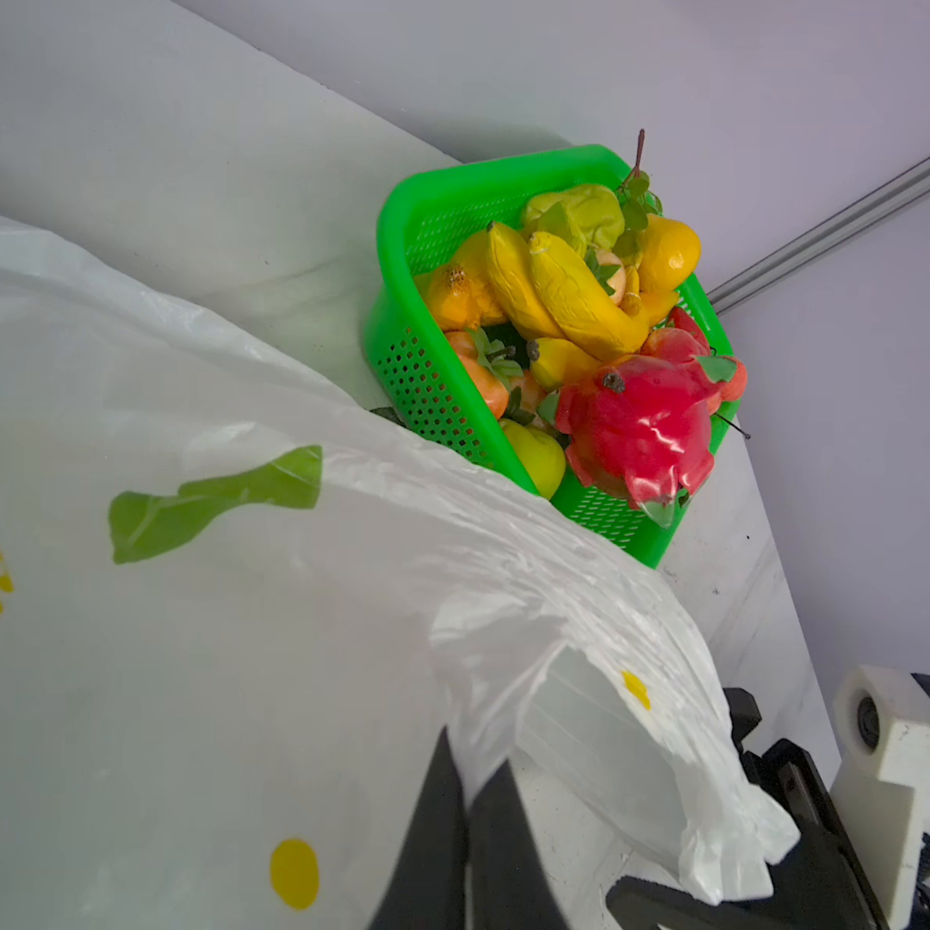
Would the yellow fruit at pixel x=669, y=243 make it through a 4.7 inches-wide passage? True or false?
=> true
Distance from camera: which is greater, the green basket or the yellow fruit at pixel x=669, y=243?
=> the yellow fruit
